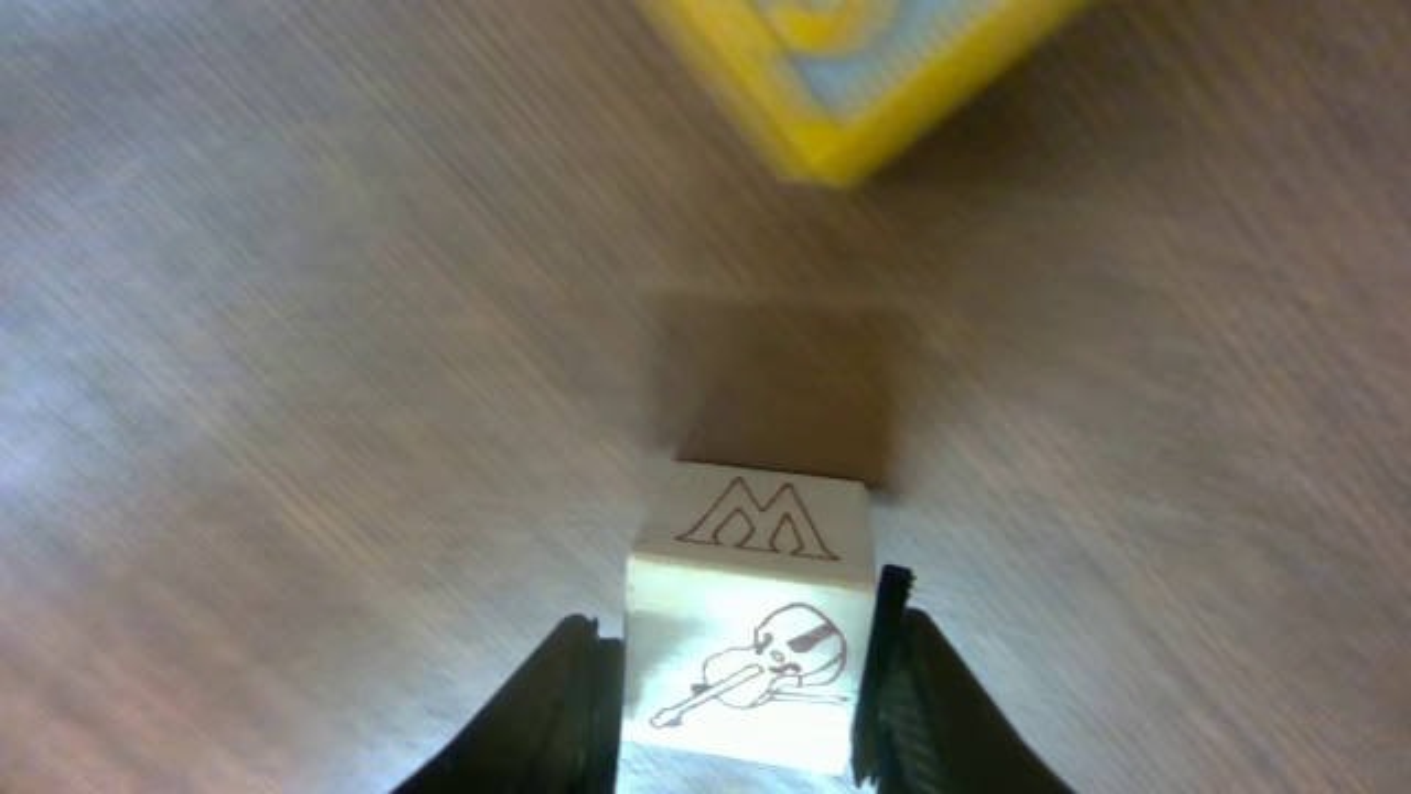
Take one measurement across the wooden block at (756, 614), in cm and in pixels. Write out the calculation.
Actual size ≈ 3.0 cm
Edge pixels: (626, 596), (868, 631)
Size in the image = √((868 - 626)² + (631 - 596)²) = 245 px
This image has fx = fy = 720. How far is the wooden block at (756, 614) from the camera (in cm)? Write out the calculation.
Depth = focal length × actual size / size in the image = 720 × 3.0 / 245 = 8.8 cm
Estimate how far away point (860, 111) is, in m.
0.067
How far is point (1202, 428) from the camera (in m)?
0.103
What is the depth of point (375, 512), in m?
0.128
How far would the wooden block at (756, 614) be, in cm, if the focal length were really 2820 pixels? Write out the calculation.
Depth = focal length × actual size / size in the image = 2820 × 3.0 / 245 = 34.5 cm
